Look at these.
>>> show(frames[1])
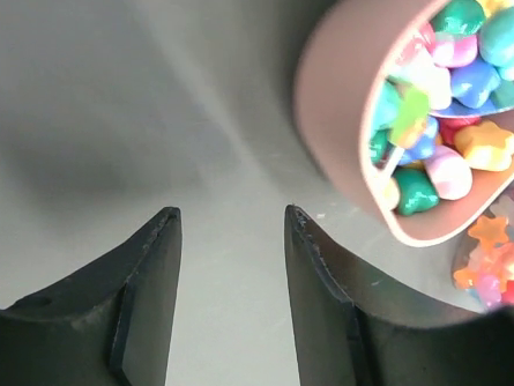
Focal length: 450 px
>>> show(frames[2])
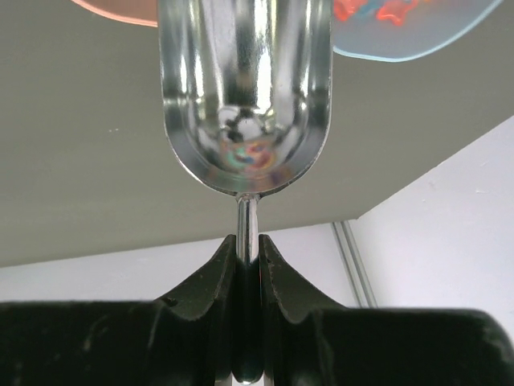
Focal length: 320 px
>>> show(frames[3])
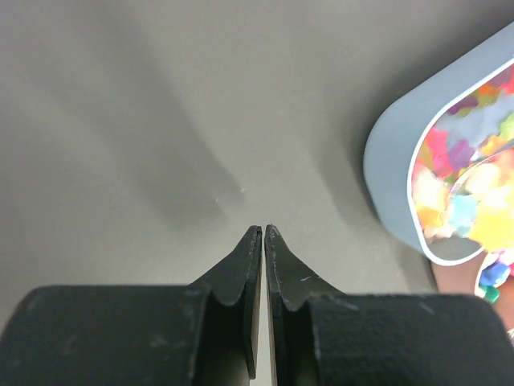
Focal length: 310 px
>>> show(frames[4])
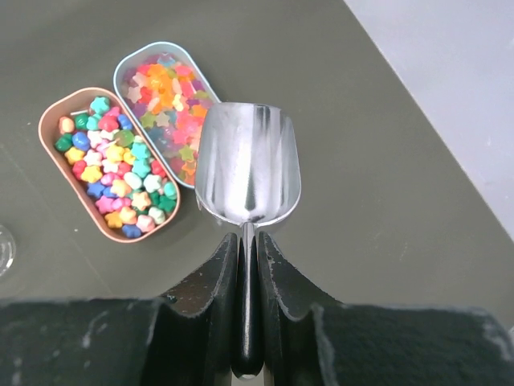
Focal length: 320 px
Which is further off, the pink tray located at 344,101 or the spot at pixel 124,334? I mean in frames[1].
the pink tray located at 344,101
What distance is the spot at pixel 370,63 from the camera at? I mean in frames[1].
about 12.4 centimeters
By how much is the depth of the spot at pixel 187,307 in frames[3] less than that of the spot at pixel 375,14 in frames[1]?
9.3 centimeters
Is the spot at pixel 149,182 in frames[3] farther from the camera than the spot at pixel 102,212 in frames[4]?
no
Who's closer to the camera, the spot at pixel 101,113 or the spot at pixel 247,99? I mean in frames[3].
the spot at pixel 101,113
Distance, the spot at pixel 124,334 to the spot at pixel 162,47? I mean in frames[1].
about 9.0 centimeters
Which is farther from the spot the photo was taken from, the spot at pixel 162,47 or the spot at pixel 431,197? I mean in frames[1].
the spot at pixel 431,197
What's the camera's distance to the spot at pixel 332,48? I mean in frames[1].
about 13.8 centimeters
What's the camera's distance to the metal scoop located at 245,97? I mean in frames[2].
about 10.6 centimeters
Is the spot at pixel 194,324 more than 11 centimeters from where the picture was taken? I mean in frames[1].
yes
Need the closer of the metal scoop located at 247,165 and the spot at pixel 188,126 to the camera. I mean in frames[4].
the metal scoop located at 247,165
